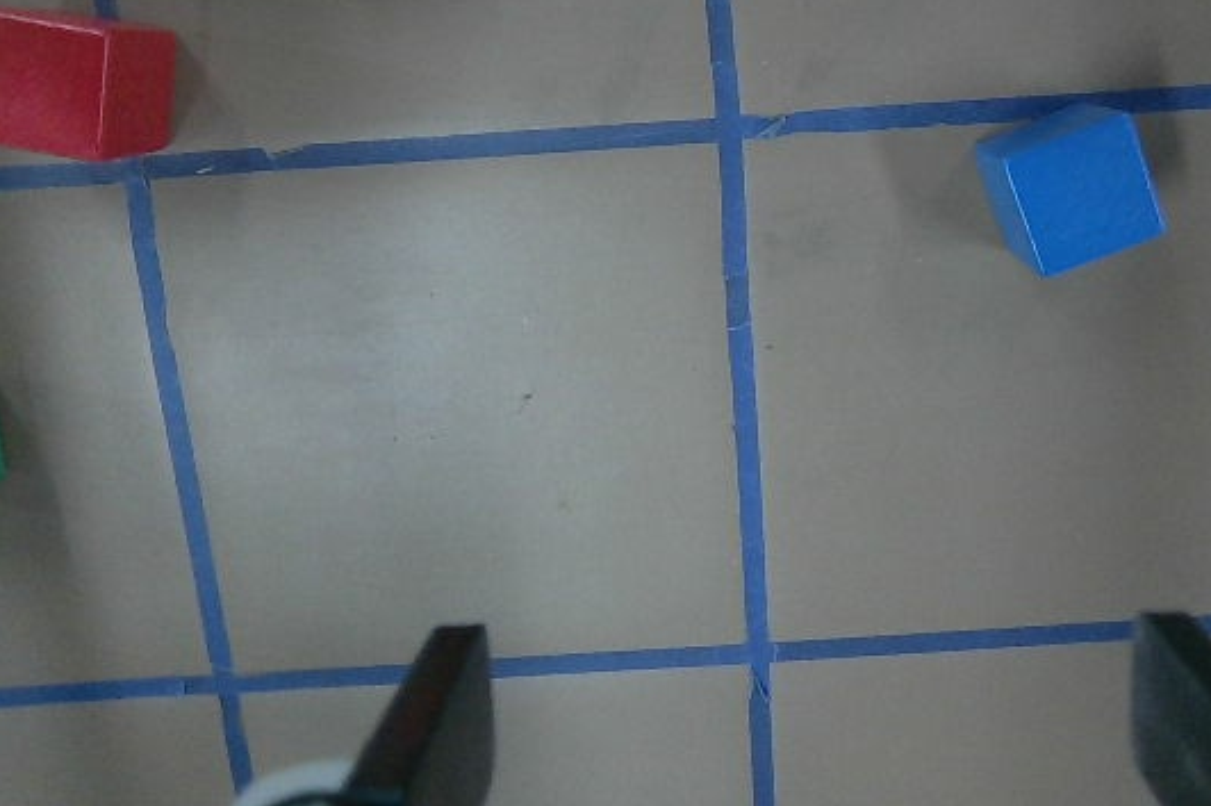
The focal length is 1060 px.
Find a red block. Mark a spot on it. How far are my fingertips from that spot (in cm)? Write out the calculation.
Where the fingertips would meet: at (804, 645), depth ≈ 16.0 cm
Red block: at (80, 85), depth ≈ 37.6 cm
Ahead = object depth - fingertip depth = 37.6 - 16.0 = 21.6 cm
Right of the fingertips ≈ -24.2 cm
Down from the fingertips ≈ -12.2 cm
Straight-line distance = √(ahead² + right² + down²) = √(21.6² + (-24.2)² + (-12.2)²) = 34.7 cm
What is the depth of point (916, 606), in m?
0.476
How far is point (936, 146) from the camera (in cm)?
42.9
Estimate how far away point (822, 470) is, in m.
0.461
